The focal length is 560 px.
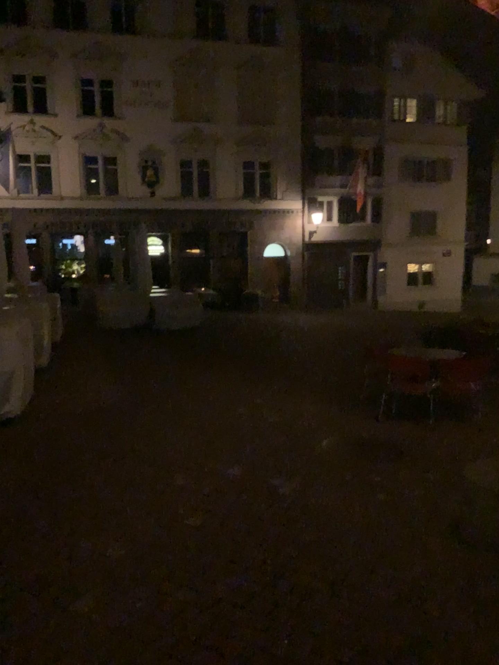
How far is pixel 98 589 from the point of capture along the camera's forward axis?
2609 millimetres

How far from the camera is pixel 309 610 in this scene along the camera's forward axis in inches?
100.0

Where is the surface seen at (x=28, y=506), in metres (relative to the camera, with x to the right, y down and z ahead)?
(-1.37, 1.13, 3.46)

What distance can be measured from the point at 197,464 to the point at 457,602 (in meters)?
2.19

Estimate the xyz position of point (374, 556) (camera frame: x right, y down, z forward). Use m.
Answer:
(0.70, 1.28, 3.07)

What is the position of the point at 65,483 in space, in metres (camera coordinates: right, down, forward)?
(-1.27, 1.10, 3.85)

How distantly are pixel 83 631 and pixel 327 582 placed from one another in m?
1.18

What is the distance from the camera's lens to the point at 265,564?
2.93 m

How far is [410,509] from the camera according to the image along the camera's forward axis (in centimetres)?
372

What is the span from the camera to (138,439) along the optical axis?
191 inches

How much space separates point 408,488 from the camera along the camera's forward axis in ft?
13.3

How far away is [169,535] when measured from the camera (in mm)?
3182

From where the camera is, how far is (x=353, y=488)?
4.03 metres

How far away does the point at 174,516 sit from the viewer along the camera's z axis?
3.42 meters
